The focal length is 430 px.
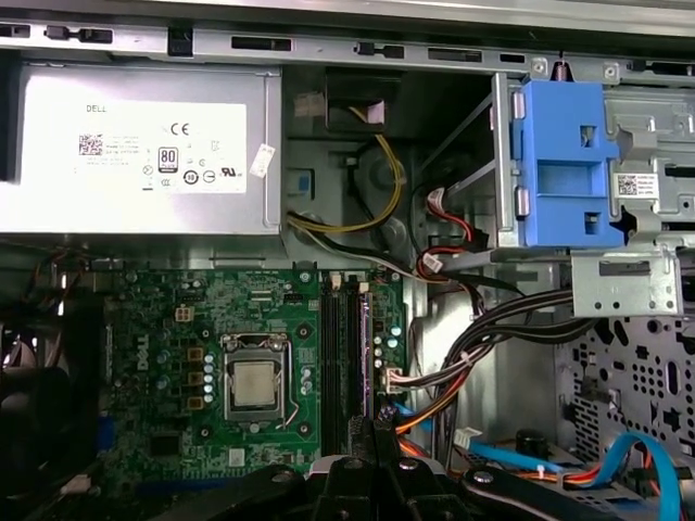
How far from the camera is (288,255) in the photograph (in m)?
0.348

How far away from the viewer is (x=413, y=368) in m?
0.355

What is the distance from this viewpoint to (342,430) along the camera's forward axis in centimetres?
33.1

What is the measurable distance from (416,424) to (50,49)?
298 mm

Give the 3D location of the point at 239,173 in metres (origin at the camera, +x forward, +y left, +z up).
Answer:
(0.200, 0.050, 0.043)

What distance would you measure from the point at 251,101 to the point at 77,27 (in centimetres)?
7.9

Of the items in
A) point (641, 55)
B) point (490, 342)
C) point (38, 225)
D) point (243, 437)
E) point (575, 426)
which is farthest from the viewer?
point (575, 426)

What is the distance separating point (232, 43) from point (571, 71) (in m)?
0.166

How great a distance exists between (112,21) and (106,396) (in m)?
0.257

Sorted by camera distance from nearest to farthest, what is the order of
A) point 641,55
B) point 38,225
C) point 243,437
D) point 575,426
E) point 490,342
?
point 38,225, point 641,55, point 490,342, point 243,437, point 575,426

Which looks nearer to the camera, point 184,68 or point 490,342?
point 184,68

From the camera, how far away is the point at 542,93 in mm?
208

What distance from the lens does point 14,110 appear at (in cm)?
19.0

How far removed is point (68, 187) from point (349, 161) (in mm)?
217

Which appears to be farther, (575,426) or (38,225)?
(575,426)

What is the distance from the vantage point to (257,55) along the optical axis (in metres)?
0.195

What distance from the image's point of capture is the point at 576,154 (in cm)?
20.6

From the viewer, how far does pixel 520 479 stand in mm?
104

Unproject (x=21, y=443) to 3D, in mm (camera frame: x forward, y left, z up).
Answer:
(199, 153, -83)

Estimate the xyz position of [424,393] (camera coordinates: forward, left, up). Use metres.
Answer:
(0.333, -0.059, -0.100)

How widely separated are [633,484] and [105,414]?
1.201 ft

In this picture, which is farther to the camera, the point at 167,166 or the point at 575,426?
the point at 575,426

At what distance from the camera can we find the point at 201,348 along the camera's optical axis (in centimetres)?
32.2
